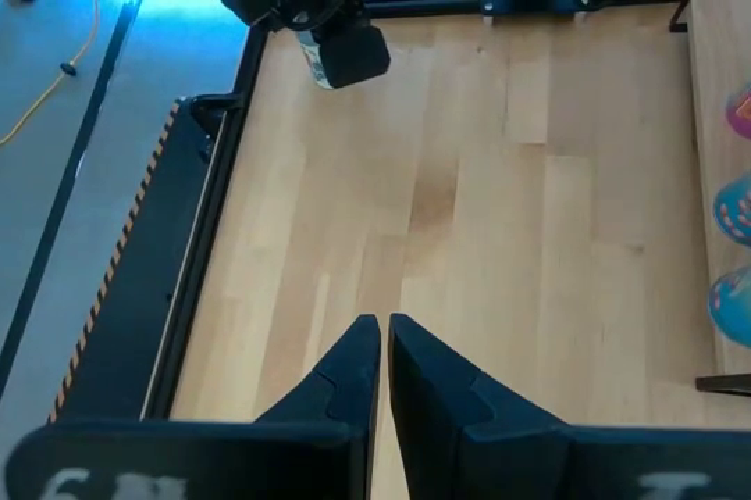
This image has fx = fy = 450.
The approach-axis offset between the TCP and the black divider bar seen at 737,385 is 193 mm.
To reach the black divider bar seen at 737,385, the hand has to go right.
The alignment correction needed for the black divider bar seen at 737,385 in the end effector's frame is 299 mm to the right and 158 mm down.
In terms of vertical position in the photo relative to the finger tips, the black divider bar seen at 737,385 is further down.
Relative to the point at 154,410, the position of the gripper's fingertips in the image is higher.
